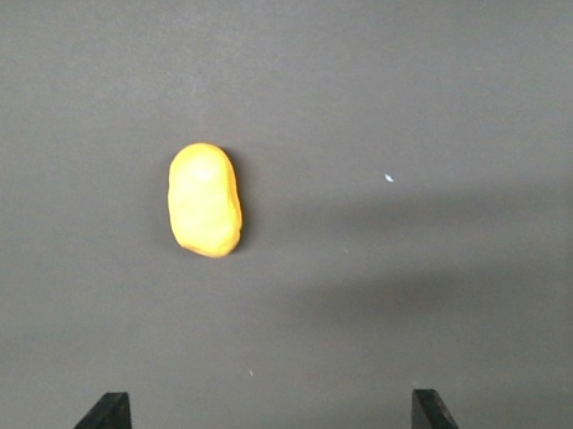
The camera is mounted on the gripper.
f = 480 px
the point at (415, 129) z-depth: 40 cm
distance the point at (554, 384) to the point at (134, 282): 41 cm
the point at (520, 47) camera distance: 39 cm
